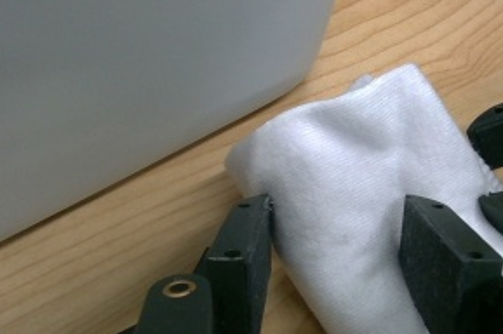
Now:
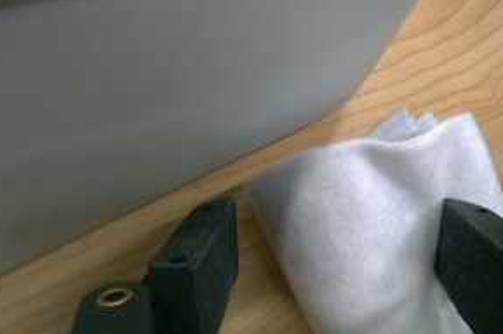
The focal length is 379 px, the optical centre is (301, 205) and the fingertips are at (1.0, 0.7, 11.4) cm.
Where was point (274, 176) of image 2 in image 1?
[238, 148]
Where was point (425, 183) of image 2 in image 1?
[376, 134]
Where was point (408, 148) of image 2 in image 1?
[347, 100]
